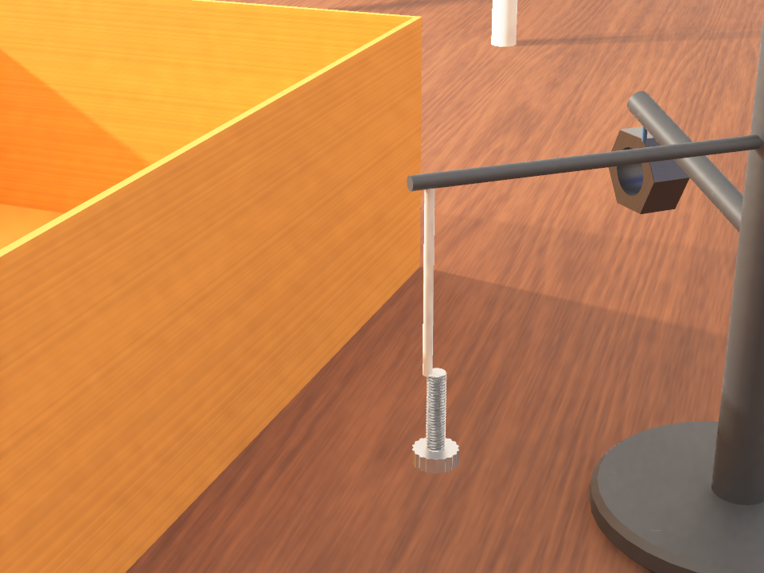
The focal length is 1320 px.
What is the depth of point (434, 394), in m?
0.525
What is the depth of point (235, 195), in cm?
62.5
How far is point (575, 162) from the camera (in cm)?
51.0
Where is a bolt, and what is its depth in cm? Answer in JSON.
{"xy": [435, 443], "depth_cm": 53.3}
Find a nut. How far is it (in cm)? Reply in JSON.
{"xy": [646, 178], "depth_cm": 64.8}
